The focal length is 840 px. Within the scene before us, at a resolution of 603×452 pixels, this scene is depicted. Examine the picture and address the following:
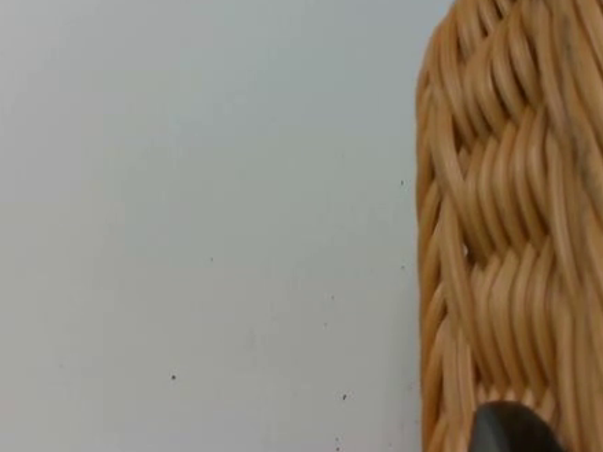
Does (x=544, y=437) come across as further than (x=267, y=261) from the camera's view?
No

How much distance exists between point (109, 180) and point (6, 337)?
5.3cm

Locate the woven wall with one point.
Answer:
[559, 217]

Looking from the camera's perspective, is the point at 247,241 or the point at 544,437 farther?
the point at 247,241

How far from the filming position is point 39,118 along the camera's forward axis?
9.37 inches

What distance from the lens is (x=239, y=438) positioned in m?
0.248

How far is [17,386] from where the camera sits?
0.221 m

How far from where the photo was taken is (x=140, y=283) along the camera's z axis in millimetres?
243

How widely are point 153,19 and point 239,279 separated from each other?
86mm

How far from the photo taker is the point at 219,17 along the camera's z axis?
27.3 centimetres

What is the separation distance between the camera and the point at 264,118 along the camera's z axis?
27.4 cm

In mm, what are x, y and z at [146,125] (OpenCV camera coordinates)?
(-47, -30, 253)

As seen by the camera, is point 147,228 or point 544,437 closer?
point 544,437

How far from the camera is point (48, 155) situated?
9.34 inches

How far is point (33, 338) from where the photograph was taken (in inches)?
8.88

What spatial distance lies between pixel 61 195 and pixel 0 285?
0.099 feet

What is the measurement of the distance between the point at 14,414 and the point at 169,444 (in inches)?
1.73

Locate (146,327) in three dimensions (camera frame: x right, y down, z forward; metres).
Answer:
(-0.045, 0.029, 0.241)
